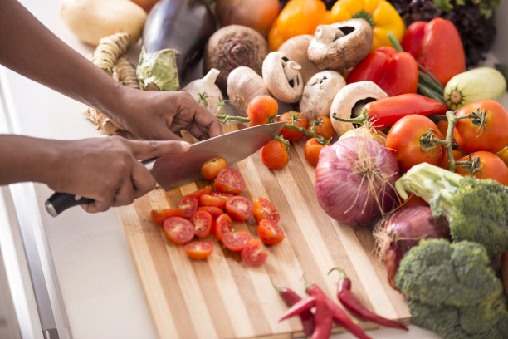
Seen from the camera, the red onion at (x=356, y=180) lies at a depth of 82 cm.
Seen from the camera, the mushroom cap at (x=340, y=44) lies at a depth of 95 cm.
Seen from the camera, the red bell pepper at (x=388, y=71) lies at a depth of 99 cm.
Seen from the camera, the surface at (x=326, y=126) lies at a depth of 94 cm.
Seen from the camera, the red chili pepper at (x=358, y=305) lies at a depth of 78 cm.
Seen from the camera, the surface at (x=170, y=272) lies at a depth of 80 cm.
